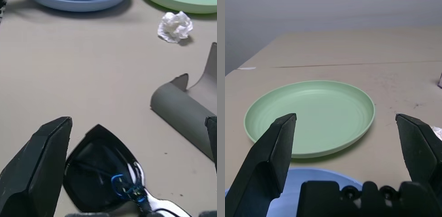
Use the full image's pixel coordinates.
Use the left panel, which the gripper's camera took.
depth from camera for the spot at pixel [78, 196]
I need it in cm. 17.9 centimetres
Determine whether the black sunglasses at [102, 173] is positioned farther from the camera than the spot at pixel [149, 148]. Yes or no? No
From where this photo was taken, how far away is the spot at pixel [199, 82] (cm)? 29.2 centimetres
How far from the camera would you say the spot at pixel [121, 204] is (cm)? 17.0 centimetres
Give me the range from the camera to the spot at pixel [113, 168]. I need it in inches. 7.2 inches
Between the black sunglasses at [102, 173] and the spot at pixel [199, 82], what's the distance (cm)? 17.1 centimetres
